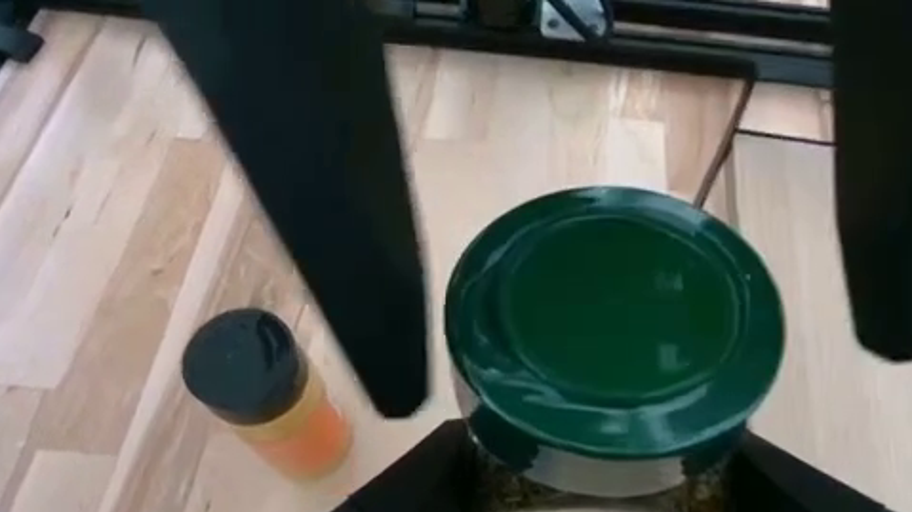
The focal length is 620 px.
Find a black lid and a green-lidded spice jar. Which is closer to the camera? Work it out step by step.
Black lid: pixel (242, 358), depth: about 24.7 cm
Green-lidded spice jar: pixel (615, 311), depth: about 8.0 cm
Comparison: 8.0 < 24.7
Answer: green-lidded spice jar
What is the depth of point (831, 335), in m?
0.23
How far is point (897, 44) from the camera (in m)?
0.06
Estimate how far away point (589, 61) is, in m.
0.50
